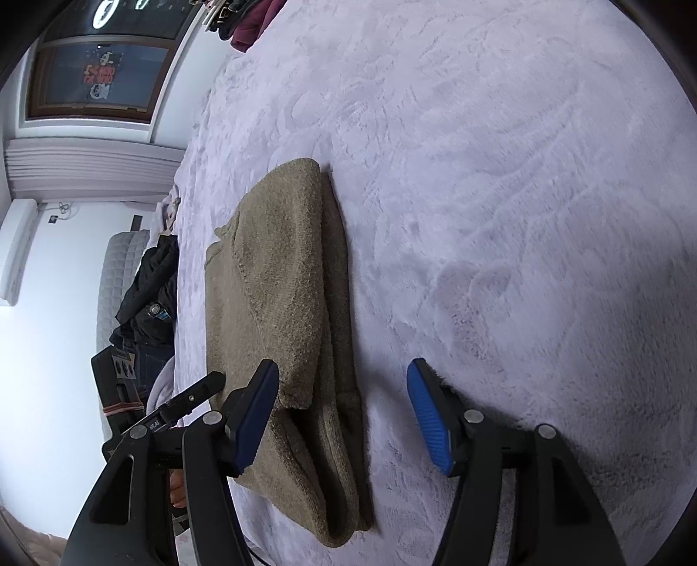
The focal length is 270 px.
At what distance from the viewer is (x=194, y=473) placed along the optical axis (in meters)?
0.05

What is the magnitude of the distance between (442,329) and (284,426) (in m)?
0.10

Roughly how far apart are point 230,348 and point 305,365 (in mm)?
120

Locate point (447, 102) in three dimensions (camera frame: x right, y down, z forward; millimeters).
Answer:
(48, -87, 90)

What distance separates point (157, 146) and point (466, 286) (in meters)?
2.33

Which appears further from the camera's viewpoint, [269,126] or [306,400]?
[269,126]

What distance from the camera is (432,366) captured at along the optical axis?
10.4 cm

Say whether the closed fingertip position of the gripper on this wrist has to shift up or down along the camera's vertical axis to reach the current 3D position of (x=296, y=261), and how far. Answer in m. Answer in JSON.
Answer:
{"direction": "up", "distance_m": 0.056}

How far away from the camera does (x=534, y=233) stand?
0.07 metres

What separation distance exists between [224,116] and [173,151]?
1.68 metres

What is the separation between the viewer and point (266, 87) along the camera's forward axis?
0.28m

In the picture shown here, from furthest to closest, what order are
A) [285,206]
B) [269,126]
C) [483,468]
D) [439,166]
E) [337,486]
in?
[269,126] → [285,206] → [337,486] → [439,166] → [483,468]

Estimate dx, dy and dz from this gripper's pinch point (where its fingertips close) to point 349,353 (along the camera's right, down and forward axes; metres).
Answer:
(0.004, -0.004, 0.019)

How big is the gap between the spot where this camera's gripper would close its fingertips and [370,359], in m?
0.02

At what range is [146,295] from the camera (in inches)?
31.01

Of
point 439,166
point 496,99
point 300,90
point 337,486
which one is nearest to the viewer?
point 496,99

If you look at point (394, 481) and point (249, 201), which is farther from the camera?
point (249, 201)

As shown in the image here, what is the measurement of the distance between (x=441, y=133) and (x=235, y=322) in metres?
0.20

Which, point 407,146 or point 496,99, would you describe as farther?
point 407,146

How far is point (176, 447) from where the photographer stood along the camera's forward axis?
62 millimetres

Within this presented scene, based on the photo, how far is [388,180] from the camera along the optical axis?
0.13 meters

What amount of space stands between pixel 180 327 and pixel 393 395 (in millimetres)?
854

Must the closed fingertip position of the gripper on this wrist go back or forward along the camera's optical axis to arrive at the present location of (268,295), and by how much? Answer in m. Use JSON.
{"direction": "forward", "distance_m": 0.038}

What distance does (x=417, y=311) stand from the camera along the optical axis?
0.11 meters

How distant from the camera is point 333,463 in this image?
129 mm

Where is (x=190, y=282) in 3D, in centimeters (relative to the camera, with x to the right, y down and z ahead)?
(-37.3, -3.3, 58.9)

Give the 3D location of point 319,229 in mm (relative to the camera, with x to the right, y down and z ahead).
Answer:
(-13, -40, 158)
